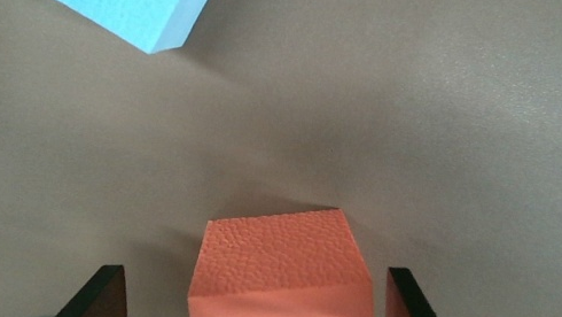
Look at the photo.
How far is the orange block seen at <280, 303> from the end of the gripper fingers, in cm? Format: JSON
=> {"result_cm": 2.4}
